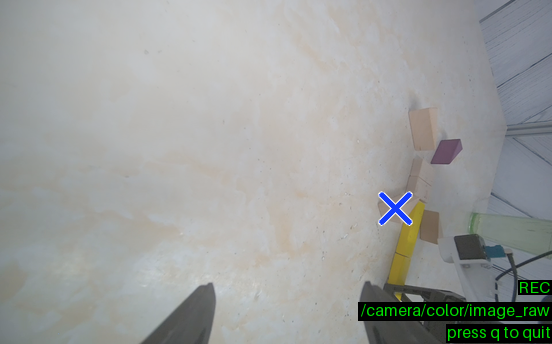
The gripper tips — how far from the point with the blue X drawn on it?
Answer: It's 22.9 cm.
